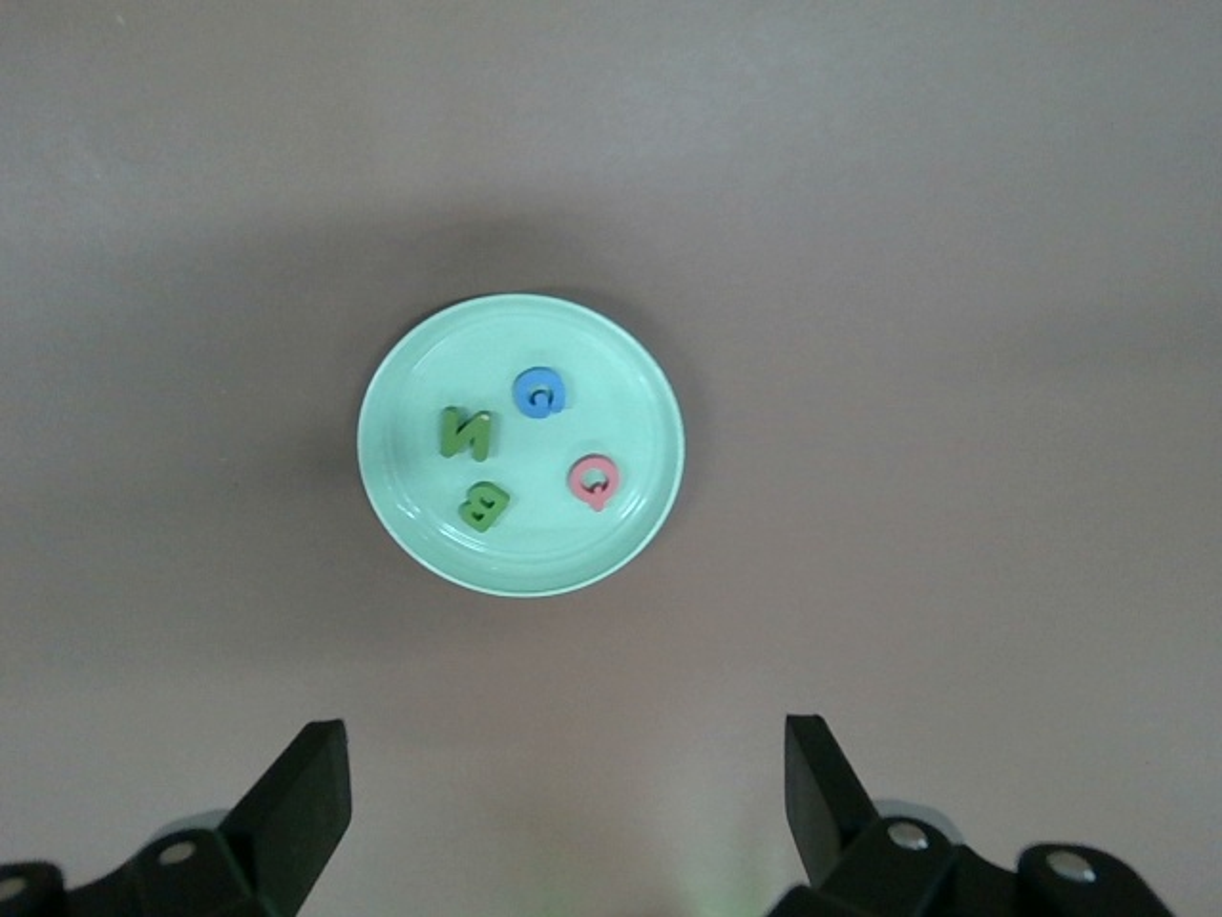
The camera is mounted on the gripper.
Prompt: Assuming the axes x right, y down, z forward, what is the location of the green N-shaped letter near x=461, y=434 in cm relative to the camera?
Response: (-9.7, -1.7, 46.6)

